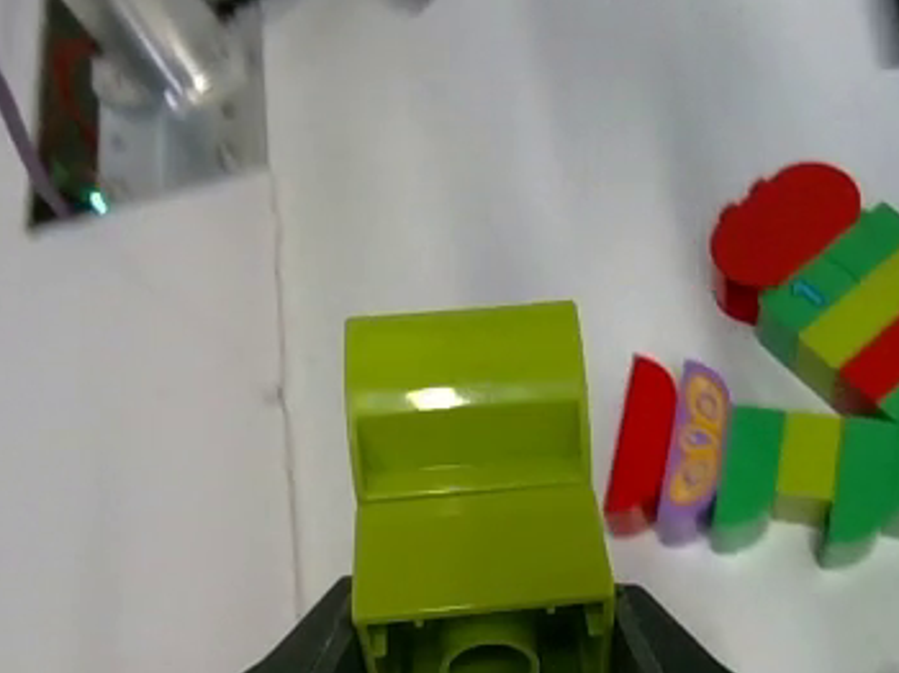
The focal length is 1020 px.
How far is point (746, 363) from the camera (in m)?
0.400
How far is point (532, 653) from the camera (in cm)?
13.1
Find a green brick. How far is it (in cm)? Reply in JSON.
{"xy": [756, 435], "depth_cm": 35.5}
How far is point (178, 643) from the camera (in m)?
0.402
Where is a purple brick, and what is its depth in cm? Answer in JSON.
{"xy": [705, 399], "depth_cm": 36.4}
